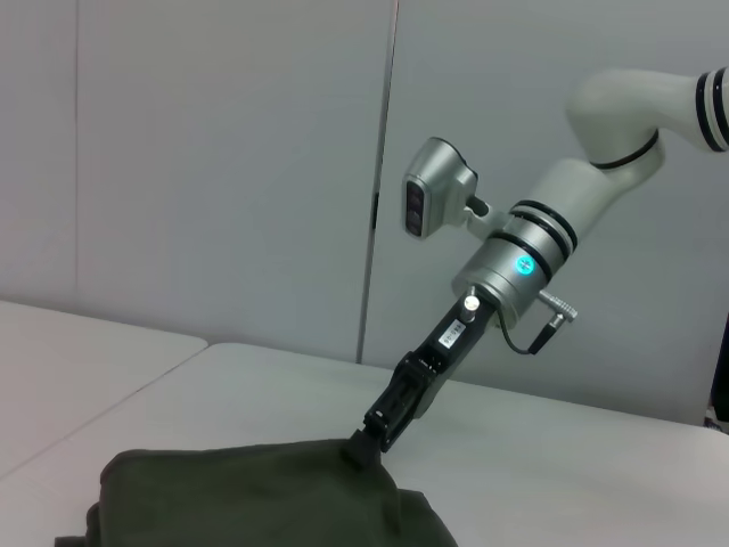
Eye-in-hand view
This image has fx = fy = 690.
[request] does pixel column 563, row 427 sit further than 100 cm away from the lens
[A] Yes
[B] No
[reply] B
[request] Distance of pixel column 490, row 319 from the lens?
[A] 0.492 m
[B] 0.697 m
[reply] A
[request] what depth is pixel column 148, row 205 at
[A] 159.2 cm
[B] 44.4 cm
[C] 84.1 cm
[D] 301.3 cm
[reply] C
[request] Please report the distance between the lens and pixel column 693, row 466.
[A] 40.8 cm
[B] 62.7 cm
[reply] B
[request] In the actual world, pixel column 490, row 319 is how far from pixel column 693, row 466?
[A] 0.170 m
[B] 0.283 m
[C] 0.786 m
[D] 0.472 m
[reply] B
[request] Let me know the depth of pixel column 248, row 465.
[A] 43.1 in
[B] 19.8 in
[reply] B
